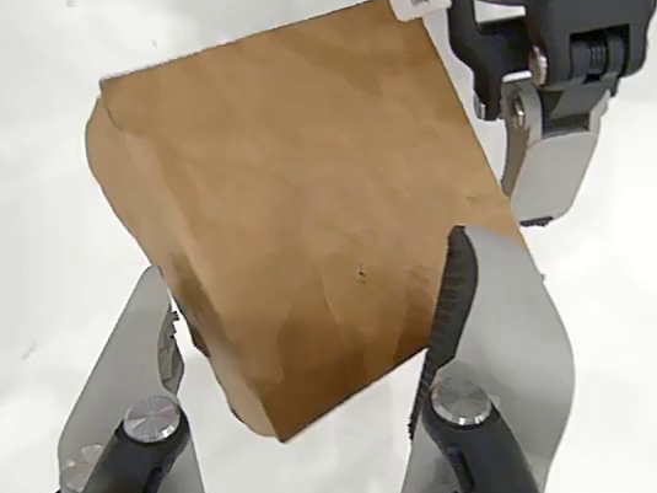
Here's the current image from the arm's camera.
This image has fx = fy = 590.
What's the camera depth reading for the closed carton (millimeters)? 121 mm
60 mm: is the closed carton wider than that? yes
